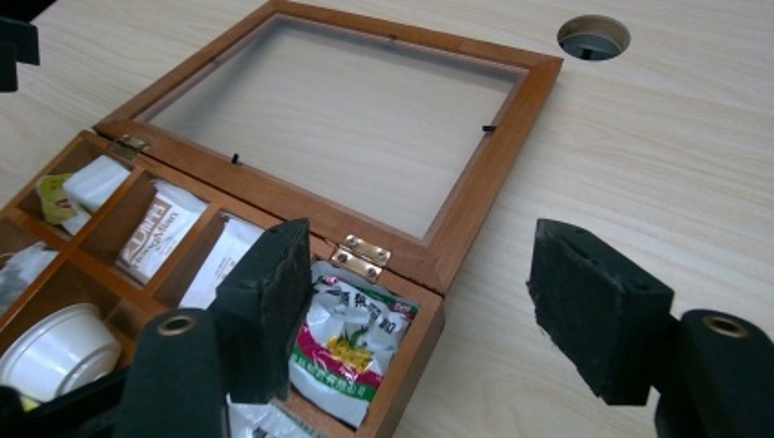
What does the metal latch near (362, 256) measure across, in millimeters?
Best guess: 15 millimeters.
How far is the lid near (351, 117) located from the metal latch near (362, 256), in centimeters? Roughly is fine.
The distance is about 14 centimeters.
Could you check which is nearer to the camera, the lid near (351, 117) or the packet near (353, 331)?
Should be the packet.
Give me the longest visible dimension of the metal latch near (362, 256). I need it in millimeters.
Looks like 23 millimeters.
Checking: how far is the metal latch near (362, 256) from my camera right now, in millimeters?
Estimated at 185 millimeters.
